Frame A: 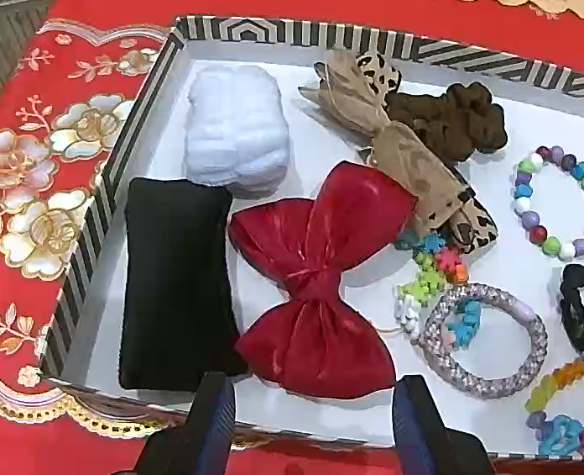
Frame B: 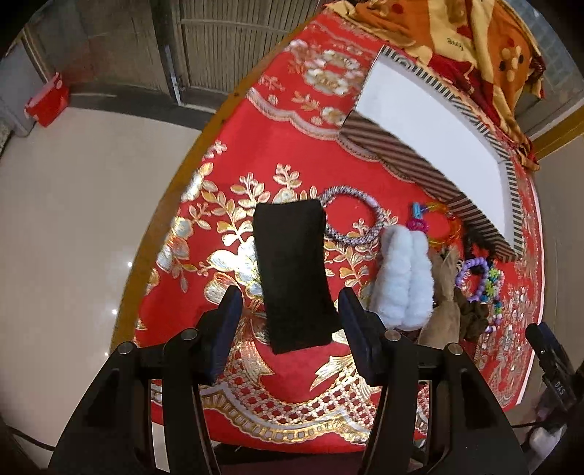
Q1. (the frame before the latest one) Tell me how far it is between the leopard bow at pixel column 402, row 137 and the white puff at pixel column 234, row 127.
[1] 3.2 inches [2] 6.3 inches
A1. 1

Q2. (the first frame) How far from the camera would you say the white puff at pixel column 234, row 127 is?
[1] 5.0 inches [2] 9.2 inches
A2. 2

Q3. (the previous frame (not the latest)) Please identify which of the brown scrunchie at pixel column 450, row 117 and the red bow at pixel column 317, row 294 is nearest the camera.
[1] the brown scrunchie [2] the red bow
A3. 2

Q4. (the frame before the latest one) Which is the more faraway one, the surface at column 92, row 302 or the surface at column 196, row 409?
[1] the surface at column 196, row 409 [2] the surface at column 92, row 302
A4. 2

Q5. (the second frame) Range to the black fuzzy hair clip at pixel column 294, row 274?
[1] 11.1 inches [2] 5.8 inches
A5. 2

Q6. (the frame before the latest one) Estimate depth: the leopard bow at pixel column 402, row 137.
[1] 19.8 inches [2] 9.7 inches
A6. 2

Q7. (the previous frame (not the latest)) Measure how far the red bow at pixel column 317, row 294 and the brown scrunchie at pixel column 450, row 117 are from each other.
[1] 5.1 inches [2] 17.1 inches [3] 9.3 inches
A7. 1

